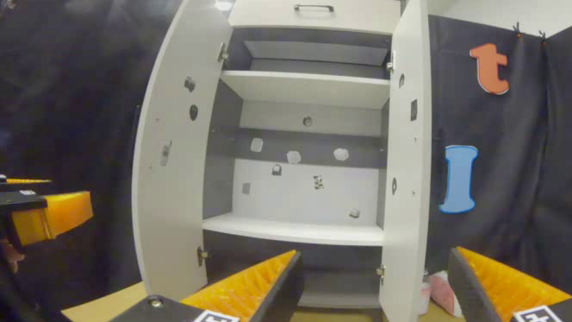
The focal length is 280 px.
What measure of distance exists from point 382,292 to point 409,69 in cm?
62.2

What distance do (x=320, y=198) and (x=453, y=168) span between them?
552 millimetres

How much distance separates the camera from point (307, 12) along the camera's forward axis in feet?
2.344

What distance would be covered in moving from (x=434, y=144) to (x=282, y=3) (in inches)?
32.50

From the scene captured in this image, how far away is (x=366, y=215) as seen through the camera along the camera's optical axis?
3.161ft

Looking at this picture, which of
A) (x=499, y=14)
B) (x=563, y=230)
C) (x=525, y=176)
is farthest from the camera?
(x=499, y=14)

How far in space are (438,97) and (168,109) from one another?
3.236 feet

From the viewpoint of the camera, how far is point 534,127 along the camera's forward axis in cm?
82.0

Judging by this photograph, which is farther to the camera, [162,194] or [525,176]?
[525,176]

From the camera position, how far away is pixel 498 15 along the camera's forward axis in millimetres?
1282

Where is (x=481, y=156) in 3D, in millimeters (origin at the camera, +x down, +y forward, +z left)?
(-7, 926, -796)

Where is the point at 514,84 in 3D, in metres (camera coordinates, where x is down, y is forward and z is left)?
(-0.385, 0.864, -0.990)

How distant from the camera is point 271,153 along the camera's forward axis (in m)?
1.039

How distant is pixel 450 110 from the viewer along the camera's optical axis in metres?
0.956

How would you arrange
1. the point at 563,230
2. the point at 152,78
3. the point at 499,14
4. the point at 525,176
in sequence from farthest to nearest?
the point at 499,14, the point at 525,176, the point at 563,230, the point at 152,78

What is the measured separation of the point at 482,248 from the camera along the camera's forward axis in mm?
910

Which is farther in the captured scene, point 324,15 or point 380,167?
point 380,167

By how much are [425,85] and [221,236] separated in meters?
0.849

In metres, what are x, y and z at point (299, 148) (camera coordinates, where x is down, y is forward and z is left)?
(-0.050, 1.022, -0.049)

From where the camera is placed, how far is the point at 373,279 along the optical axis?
0.846m

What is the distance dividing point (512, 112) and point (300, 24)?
0.972 meters

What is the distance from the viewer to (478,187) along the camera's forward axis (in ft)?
3.057

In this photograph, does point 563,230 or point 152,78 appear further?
point 563,230
